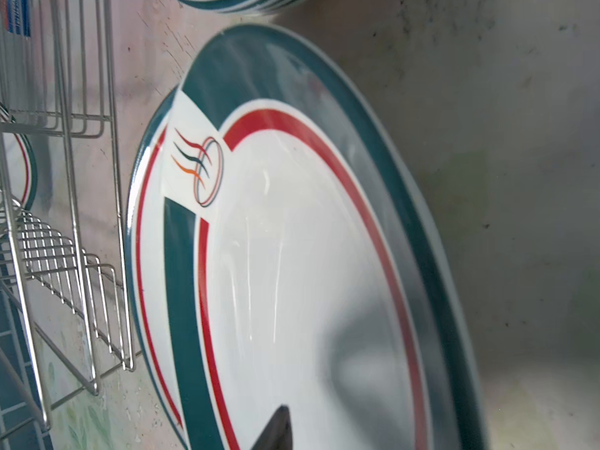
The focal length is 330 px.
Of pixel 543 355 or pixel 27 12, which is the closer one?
pixel 543 355

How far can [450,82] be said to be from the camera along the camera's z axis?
4.42 inches

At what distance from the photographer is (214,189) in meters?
0.168

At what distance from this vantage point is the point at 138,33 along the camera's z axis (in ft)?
0.864

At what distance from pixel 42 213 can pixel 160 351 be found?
15.12 inches

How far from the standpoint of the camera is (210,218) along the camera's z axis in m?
0.177

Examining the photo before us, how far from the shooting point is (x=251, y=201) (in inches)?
6.04

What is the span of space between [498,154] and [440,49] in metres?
0.041

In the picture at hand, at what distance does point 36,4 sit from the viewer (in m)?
0.398

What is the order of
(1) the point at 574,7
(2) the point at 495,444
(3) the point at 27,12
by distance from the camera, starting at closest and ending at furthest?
(1) the point at 574,7 → (2) the point at 495,444 → (3) the point at 27,12

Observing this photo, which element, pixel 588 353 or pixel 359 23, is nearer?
pixel 588 353

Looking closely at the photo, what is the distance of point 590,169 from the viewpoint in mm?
86

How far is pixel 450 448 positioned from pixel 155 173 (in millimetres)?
177

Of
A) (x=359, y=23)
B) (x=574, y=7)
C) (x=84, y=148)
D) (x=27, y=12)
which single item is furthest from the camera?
(x=27, y=12)

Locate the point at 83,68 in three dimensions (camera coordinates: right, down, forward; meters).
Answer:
(-0.182, -0.126, 0.325)

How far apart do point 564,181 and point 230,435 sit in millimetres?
187

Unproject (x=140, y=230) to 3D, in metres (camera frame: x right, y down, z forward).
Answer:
(-0.088, 0.004, 0.205)

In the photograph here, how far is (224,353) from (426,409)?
0.436ft

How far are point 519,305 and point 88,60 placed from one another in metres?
0.377

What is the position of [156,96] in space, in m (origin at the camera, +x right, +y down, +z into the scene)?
(-0.098, -0.084, 0.256)

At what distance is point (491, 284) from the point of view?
109 mm

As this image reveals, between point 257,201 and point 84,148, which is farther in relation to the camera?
point 84,148

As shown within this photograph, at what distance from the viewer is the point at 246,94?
0.130m
